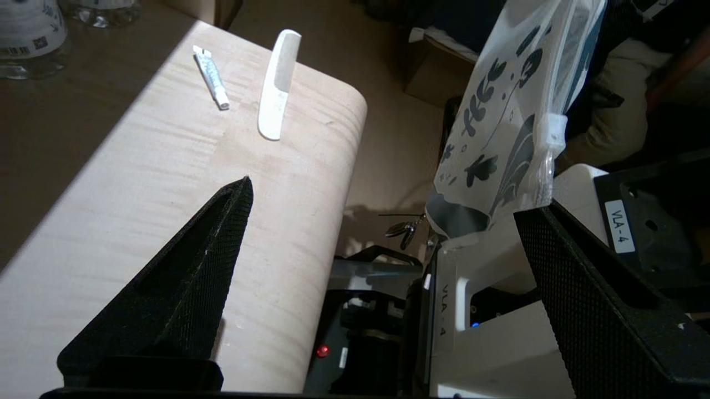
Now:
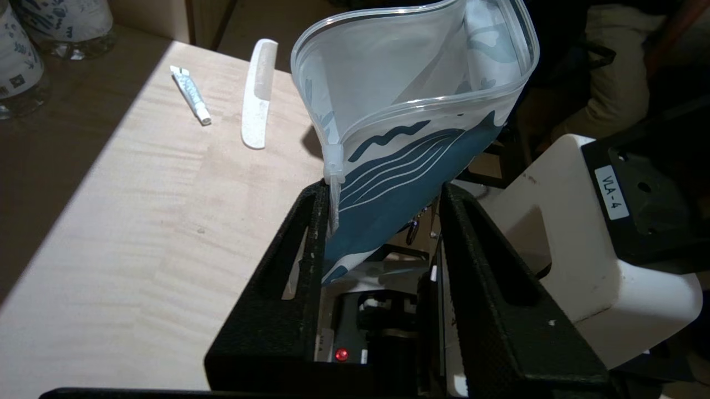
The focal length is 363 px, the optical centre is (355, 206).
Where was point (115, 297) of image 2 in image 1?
[118, 273]
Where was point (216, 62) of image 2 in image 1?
[239, 48]
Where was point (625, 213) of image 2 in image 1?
[631, 248]
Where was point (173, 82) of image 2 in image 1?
[195, 62]
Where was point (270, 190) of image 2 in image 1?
[282, 183]
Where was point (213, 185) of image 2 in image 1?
[225, 172]
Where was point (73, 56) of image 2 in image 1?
[96, 23]
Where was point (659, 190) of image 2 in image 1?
[665, 230]
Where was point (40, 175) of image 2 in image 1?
[53, 141]
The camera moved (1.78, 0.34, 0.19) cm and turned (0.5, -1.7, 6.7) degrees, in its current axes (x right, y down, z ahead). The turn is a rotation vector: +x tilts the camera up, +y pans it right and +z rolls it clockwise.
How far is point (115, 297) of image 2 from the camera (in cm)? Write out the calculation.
Same point in image 1: (118, 273)
Lens distortion: small
Corrected for the turn = (118, 273) rotated by (-0.5, 1.7, -6.7) degrees = (142, 301)
Disparity in x = 142 - 115 = 27 px
Pixels from centre = 142 - 355 = -213 px
Depth = (focal length × move right - pixels from centre × move ahead) / disparity = (363 × 1.78 - (-213) × 0.19) / 27 = (646.14 - (-40.47)) / 27 = 686.61 / 27 = 25.4 cm
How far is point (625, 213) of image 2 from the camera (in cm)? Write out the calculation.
Same point in image 1: (631, 248)
Lens distortion: small
Corrected for the turn = (631, 248) rotated by (-0.5, 1.7, -6.7) degrees = (652, 218)
Disparity in x = 652 - 625 = 27 px
Pixels from centre = 652 - 355 = 297 px
Depth = (focal length × move right - pixels from centre × move ahead) / disparity = (363 × 1.78 - 297 × 0.19) / 27 = (646.14 - 56.43) / 27 = 589.71 / 27 = 21.8 cm
